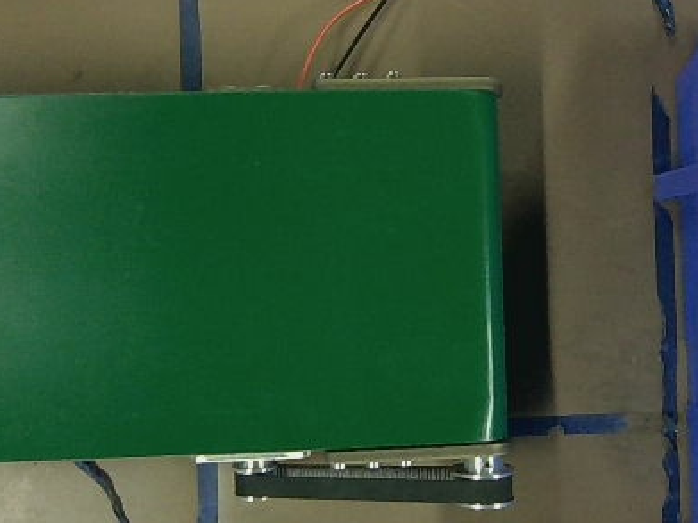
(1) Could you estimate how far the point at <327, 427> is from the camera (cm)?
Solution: Around 34 cm
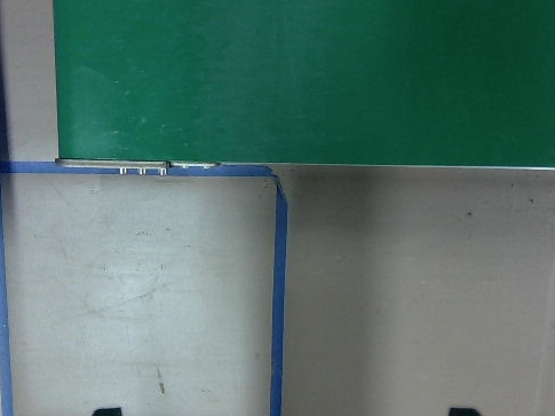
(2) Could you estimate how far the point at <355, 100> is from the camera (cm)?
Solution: Around 37 cm
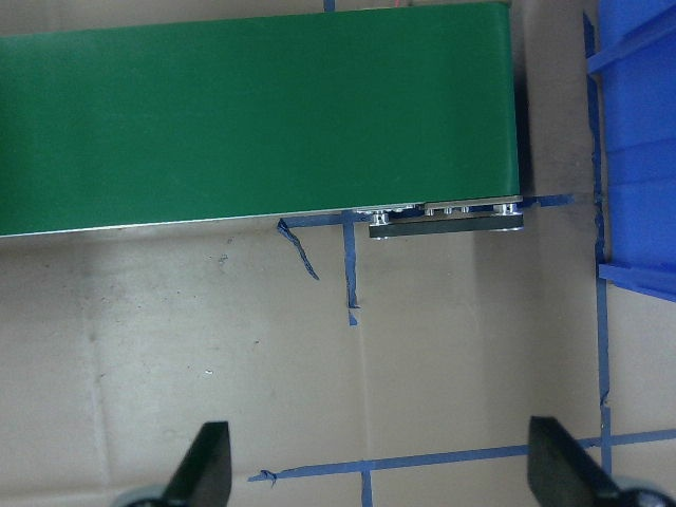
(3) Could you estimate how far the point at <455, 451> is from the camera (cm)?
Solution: Around 48 cm
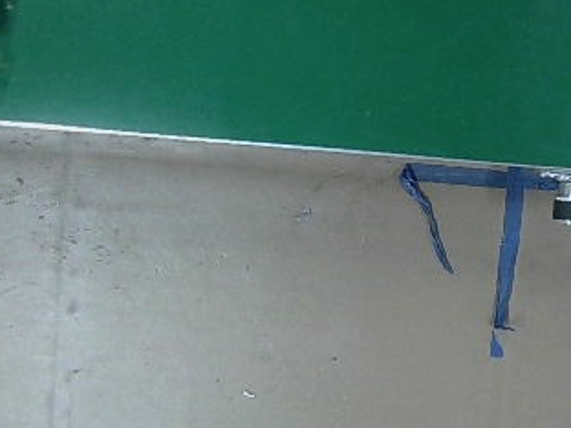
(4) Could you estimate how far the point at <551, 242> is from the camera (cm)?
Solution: Around 46 cm
